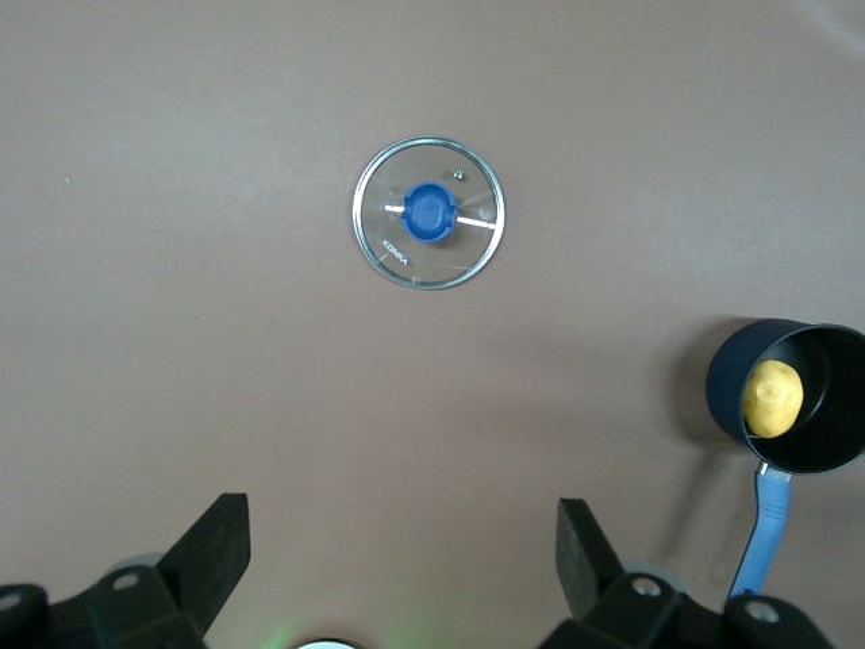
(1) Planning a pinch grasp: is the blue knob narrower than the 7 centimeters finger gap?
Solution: yes
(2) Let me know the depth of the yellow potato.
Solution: 59.9 centimeters
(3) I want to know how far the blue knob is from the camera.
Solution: 54.6 centimeters
